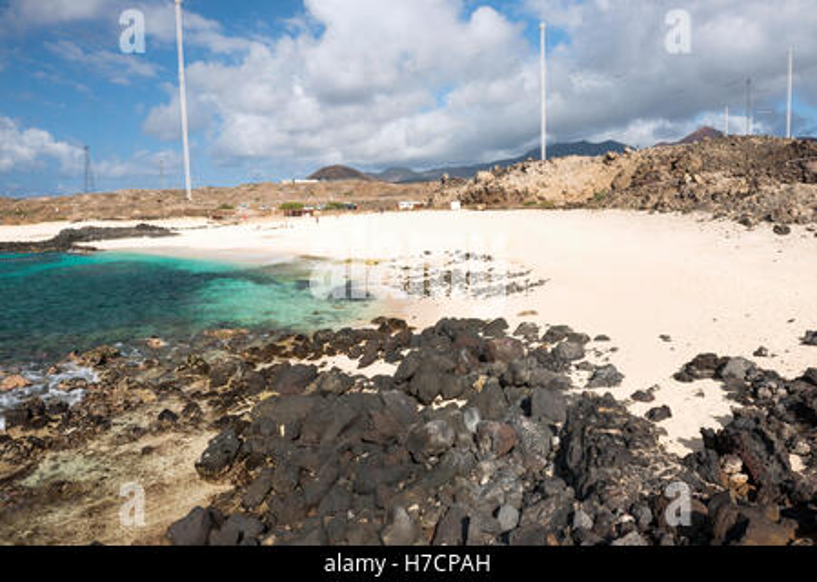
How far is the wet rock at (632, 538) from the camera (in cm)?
481.6
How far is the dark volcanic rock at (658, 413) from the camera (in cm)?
730.9
